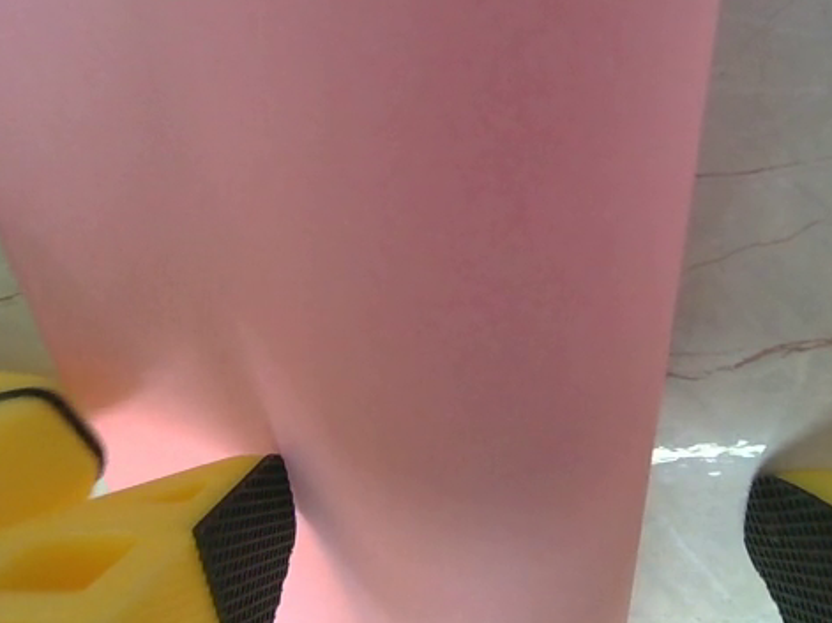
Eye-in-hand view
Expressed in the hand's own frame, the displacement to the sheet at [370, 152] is 2 cm left, 5 cm up and 0 cm back.
